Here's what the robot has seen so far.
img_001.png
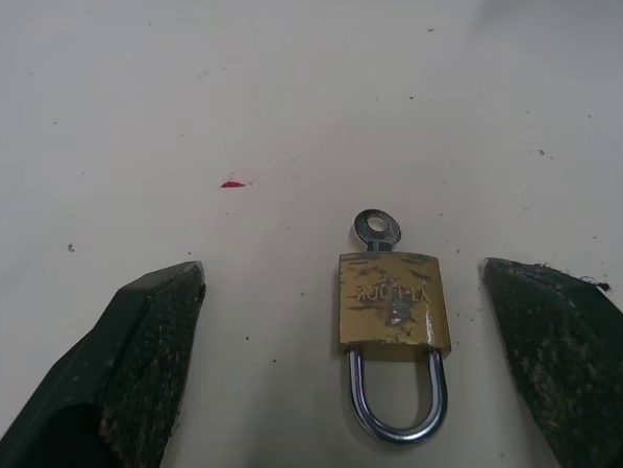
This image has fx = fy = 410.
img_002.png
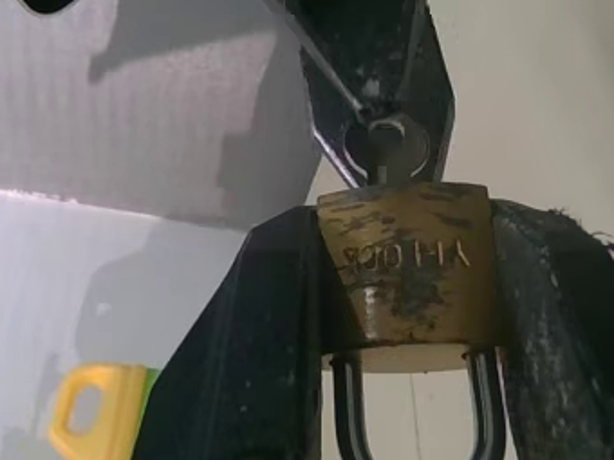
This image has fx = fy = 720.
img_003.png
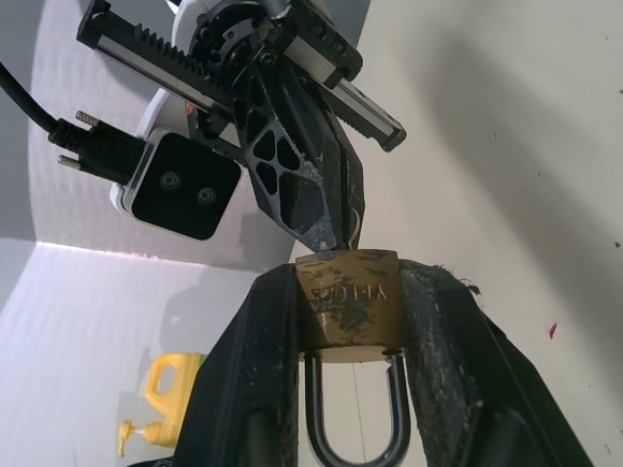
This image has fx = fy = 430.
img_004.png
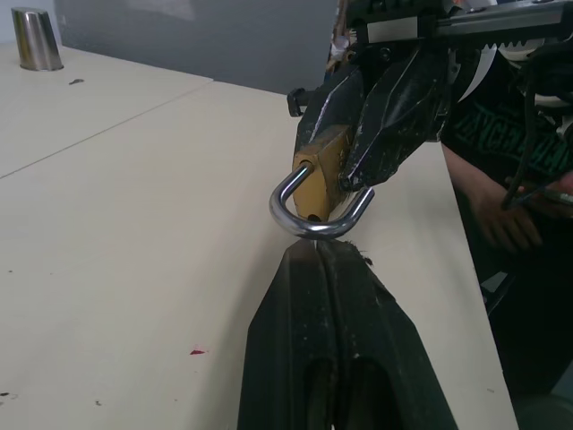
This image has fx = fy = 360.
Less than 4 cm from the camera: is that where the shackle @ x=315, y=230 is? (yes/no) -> No.
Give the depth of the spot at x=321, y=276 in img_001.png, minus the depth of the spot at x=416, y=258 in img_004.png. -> -16.9 cm.
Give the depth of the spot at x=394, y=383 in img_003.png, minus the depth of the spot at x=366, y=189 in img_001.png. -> -3.3 cm.
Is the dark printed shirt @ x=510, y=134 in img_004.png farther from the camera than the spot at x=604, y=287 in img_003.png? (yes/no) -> Yes.
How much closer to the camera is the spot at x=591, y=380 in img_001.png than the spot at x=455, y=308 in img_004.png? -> 17.4 cm.
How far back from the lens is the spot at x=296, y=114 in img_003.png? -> 11.2 cm.
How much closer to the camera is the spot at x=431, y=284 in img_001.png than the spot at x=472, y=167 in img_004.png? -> 60.8 cm.
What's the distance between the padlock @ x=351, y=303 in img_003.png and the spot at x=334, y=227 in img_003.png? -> 2.2 cm.
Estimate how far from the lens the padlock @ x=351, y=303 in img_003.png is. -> 8.7 cm.
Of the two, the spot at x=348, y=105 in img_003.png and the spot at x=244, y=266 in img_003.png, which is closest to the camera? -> The spot at x=348, y=105 in img_003.png.
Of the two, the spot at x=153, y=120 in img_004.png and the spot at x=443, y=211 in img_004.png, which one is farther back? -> The spot at x=153, y=120 in img_004.png.
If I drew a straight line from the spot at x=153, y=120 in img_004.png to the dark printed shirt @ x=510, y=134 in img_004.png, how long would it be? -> 66.6 cm.
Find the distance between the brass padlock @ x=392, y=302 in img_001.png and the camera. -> 9.1 cm.
